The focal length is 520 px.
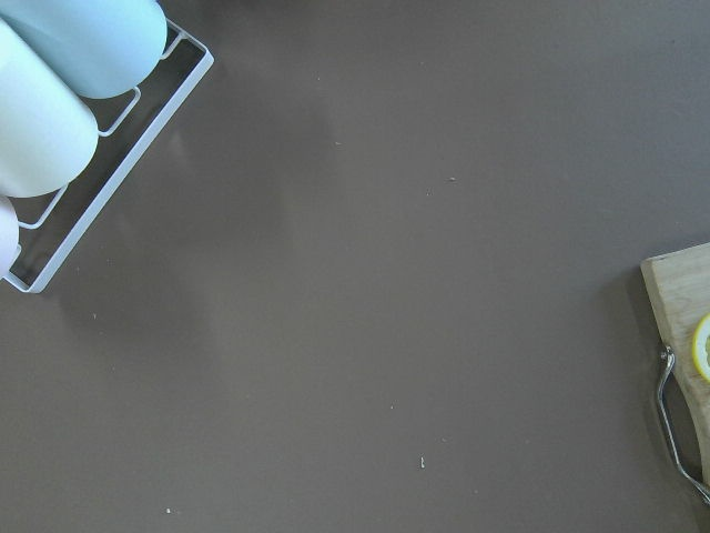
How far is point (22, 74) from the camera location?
0.845ft

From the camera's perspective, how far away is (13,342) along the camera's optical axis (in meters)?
0.38

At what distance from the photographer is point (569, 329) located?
370 millimetres

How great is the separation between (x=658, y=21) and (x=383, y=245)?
268 mm

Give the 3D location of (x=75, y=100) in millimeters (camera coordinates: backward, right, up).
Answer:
(-299, -163, 98)

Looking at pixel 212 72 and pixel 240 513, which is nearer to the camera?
pixel 240 513

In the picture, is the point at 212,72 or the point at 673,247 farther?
the point at 212,72

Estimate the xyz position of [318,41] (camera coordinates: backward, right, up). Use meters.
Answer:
(-0.395, -0.028, 0.174)

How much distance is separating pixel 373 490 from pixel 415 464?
1.37 inches

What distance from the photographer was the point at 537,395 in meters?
0.37

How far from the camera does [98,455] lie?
37.5cm

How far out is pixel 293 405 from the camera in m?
0.37

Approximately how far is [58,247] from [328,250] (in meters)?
0.20

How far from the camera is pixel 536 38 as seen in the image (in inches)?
15.30

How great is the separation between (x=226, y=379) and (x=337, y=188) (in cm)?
16.2

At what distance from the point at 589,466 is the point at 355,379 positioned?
6.89 inches

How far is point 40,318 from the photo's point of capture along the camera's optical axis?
385 mm

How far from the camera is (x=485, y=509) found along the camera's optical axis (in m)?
0.36

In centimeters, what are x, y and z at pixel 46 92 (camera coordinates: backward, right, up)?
(-27.3, -16.5, 9.4)

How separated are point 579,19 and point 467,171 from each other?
145 millimetres
